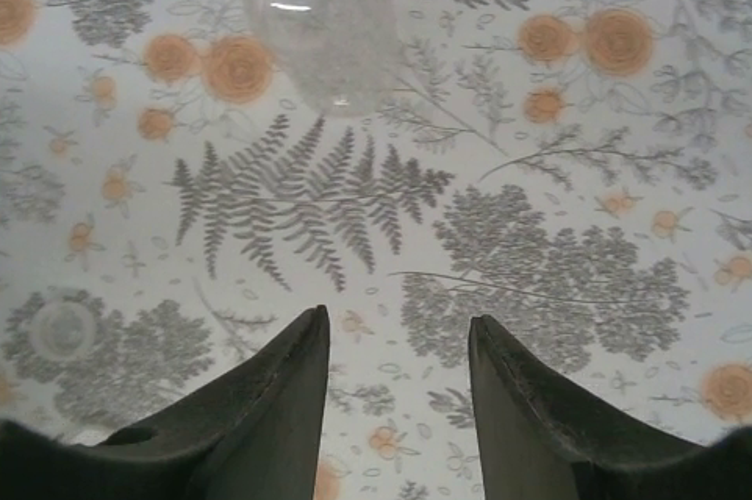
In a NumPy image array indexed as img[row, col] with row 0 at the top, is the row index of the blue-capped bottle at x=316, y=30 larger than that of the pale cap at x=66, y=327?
no
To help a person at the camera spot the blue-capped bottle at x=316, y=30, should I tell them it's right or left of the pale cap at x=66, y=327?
right
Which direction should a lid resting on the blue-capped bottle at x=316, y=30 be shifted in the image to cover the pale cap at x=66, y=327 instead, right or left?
left
